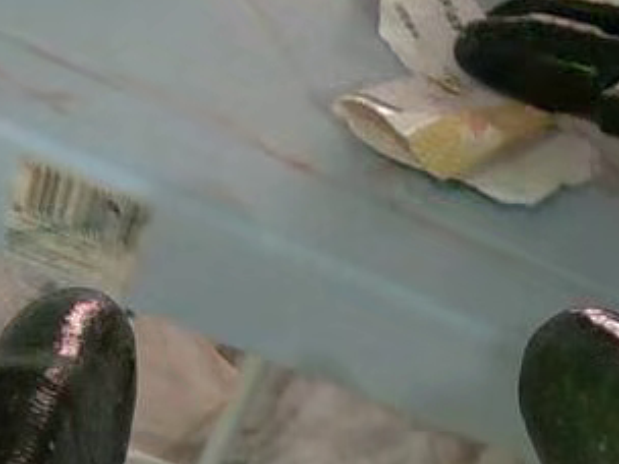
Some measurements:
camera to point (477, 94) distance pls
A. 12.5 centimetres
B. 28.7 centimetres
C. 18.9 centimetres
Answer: B
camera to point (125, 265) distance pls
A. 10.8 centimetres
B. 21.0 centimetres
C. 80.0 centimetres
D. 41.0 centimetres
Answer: B
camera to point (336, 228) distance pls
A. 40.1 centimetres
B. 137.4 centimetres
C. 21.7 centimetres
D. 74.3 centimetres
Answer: C
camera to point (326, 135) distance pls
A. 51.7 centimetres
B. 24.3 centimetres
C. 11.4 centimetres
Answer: B
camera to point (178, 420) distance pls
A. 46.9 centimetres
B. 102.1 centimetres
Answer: B
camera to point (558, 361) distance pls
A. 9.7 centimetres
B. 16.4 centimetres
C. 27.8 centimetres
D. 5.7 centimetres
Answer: A
